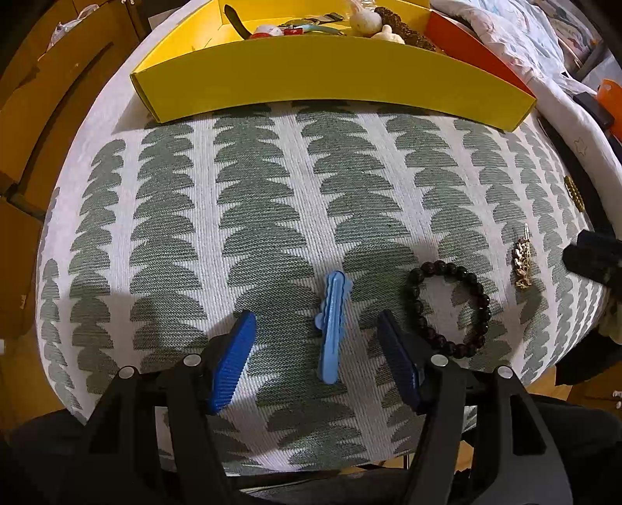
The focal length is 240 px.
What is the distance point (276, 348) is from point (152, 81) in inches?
7.41

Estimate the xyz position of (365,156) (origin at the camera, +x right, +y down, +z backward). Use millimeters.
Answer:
(36, -66, -152)

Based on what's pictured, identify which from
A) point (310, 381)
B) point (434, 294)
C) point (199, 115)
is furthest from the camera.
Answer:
point (199, 115)

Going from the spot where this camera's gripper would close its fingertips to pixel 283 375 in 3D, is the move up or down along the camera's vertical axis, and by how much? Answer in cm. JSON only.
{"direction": "down", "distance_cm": 2.8}

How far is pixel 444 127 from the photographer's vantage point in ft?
0.510

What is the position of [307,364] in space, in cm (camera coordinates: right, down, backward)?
(-0.2, 5.7, -11.4)

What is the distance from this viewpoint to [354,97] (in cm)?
14.8

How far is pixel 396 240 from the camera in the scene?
13.8 centimetres

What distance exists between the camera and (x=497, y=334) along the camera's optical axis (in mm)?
126

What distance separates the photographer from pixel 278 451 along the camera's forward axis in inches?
3.89

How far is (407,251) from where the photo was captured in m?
0.137

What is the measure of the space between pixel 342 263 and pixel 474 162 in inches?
5.55

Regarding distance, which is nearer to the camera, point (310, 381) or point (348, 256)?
point (310, 381)

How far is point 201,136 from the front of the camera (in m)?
0.148

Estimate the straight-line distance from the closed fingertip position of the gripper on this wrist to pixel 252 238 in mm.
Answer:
54

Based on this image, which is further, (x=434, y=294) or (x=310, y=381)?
(x=434, y=294)

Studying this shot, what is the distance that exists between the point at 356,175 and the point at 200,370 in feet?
0.450

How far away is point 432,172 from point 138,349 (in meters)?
0.220

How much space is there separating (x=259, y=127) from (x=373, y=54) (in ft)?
0.318

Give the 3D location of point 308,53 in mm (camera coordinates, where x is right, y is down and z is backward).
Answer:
(-3, -123, -111)

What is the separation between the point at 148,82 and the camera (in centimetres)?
10.3

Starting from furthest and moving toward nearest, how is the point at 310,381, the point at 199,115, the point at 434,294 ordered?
the point at 199,115 > the point at 434,294 > the point at 310,381

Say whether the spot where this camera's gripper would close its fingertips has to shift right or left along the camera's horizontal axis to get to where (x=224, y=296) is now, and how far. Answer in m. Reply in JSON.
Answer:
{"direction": "left", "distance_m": 0.046}

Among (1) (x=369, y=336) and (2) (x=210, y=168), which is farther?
(2) (x=210, y=168)

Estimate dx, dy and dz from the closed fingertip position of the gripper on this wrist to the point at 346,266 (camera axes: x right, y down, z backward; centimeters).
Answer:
(1.9, -2.7, -0.2)

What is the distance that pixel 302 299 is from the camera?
0.408 ft

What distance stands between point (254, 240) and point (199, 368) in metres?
0.077
